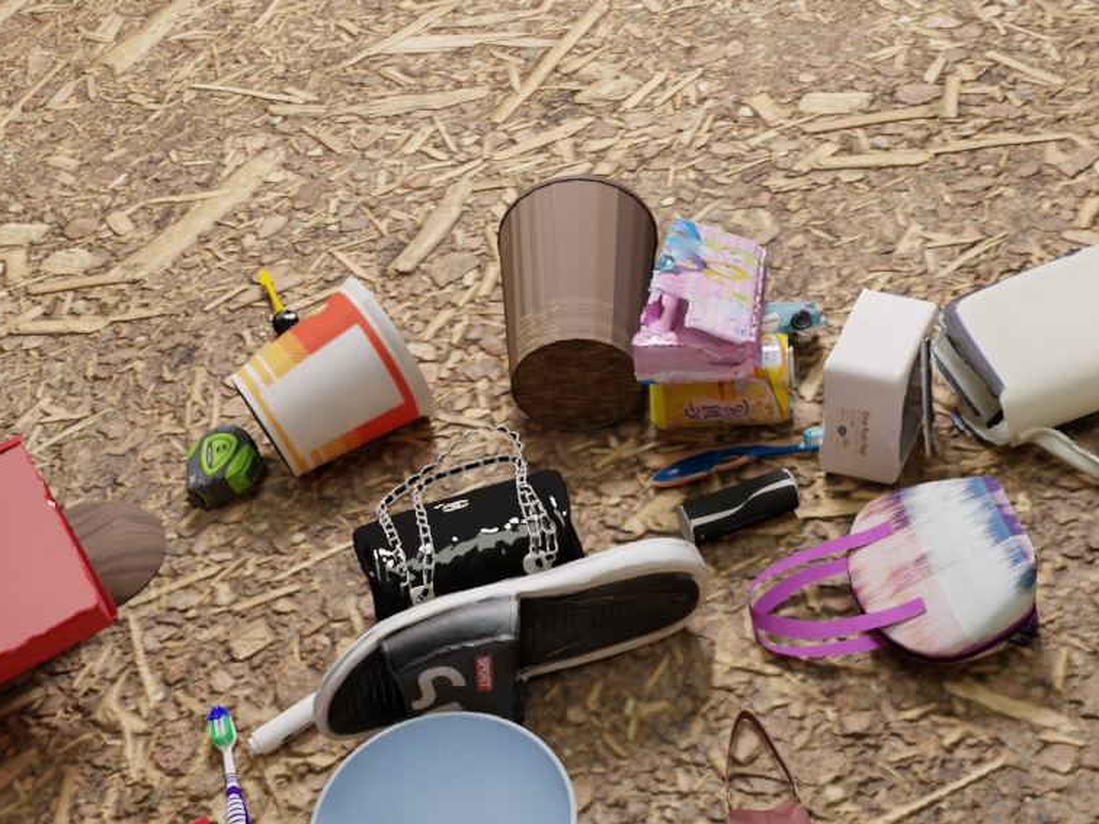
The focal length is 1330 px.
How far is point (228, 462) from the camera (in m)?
1.047
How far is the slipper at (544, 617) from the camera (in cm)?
82.8
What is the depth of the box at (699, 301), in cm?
97.9
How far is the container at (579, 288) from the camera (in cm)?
104.8
